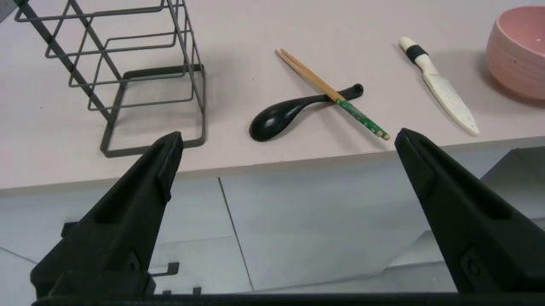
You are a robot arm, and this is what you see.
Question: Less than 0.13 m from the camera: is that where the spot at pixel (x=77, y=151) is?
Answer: No.

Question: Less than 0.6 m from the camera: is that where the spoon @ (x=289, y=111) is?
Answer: Yes.

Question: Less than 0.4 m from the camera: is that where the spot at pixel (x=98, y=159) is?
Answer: Yes.

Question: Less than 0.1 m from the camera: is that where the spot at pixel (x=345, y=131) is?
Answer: No.

